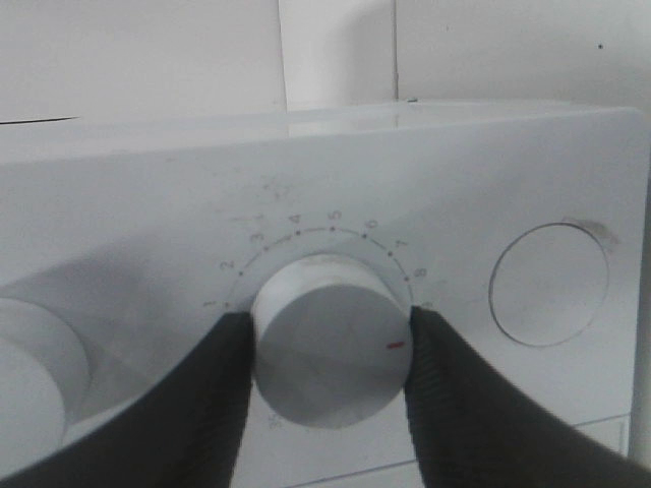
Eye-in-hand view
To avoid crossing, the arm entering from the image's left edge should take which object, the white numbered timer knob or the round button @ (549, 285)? the white numbered timer knob
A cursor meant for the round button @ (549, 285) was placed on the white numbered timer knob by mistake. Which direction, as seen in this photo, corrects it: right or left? right
